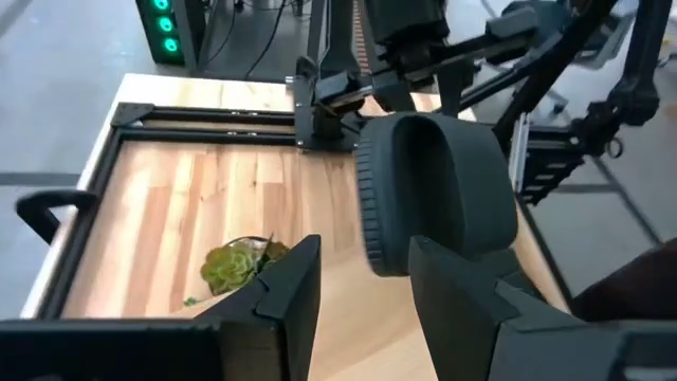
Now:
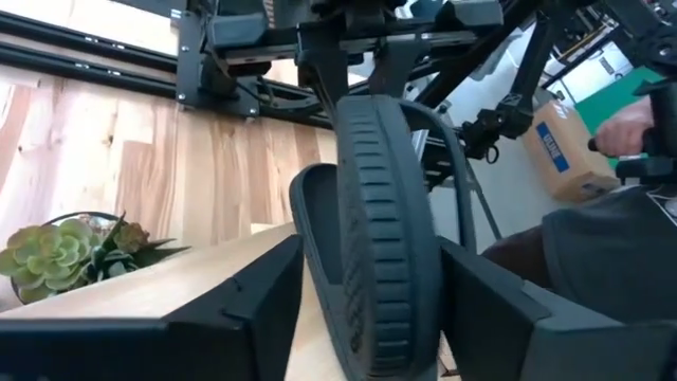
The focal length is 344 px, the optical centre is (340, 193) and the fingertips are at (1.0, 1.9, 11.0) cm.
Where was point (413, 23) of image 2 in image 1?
[459, 46]
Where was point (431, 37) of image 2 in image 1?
[483, 52]
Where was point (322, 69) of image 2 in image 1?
[391, 99]
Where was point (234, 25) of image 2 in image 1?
[329, 82]
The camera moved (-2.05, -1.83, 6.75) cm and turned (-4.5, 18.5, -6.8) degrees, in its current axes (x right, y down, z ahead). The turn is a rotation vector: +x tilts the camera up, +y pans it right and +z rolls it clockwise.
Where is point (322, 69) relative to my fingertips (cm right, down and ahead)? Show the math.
In image 1: (391, 99)
Lens distortion: small, but the parallax is too slight for a reliable depth
Estimated depth: about 23.5 cm
Right of the camera = (x - centre x) * depth / focal length = (322 - 340) * 23.5 / 344 = -1.2 cm
Down from the camera = (y - centre y) * depth / focal length = (69 - 193) * 23.5 / 344 = -8.5 cm
Offset = (right, down, depth) - fingertips = (-1.2, -8.5, 23.5) - (1.0, 1.9, 11.0) = (-2.2, -10.4, 12.5) cm
Is that point where the fingertips would close? no
